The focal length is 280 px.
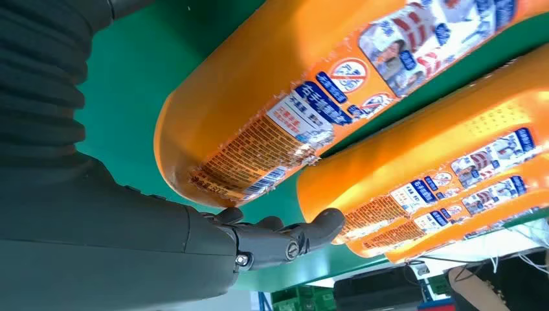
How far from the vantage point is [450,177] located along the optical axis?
0.714 feet

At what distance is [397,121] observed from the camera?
0.769ft

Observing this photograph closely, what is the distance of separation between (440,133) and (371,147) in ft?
0.17

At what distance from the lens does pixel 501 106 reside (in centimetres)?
18.2

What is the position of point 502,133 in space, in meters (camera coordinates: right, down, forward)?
(0.155, -0.017, 0.188)

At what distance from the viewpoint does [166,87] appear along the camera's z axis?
195 mm

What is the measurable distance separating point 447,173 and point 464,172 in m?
0.01

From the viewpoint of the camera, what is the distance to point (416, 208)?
0.25 metres

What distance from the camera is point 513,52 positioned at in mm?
196

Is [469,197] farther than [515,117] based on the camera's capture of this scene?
Yes

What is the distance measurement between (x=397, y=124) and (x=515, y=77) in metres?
0.08

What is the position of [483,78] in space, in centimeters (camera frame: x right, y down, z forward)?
(15.4, -5.9, 20.1)

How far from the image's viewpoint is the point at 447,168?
8.25 inches

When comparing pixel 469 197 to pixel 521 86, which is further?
pixel 469 197

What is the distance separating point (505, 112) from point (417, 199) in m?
0.09

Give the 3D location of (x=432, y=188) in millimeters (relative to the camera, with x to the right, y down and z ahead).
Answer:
(131, 25, 230)

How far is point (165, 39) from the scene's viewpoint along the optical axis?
164 mm

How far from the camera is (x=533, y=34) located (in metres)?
0.19
